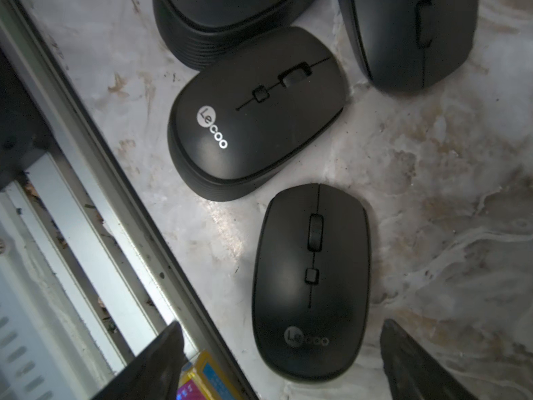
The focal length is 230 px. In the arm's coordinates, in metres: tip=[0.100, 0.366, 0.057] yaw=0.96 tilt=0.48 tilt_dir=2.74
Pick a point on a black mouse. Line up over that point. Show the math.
Black mouse: pixel (309, 280)
Spot straight below the gripper: (287, 319)
Offset right in the picture ≈ 0.010 m
Offset up in the picture ≈ 0.017 m
Picture right, in the arm's axes = (cos(yaw), sin(yaw)) = (cos(0.96), sin(0.96)) = (0.574, 0.819)
Picture up, in the arm's axes = (-sin(yaw), cos(yaw)) = (-0.819, 0.574)
Move = offset right * picture right + offset up * picture up = 0.010 * (0.574, 0.819) + 0.017 * (-0.819, 0.574) = (-0.008, 0.018) m
Target = tip + move = (0.100, 0.366) + (-0.008, 0.018) = (0.092, 0.384) m
Length of the move = sqrt((-0.008)^2 + 0.018^2) = 0.01970 m
Lined up before moving (within 0.02 m)? 0.01970 < 0.02, so yes
